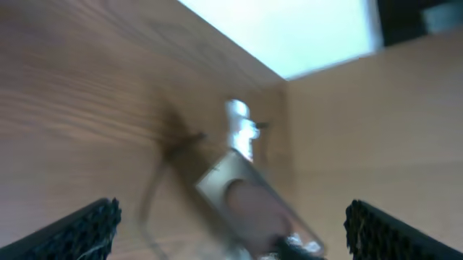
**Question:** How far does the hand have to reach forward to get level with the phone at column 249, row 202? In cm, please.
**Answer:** 15.2 centimetres

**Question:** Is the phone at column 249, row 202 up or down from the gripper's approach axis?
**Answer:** down

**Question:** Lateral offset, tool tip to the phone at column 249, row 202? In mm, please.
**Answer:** right by 20 millimetres

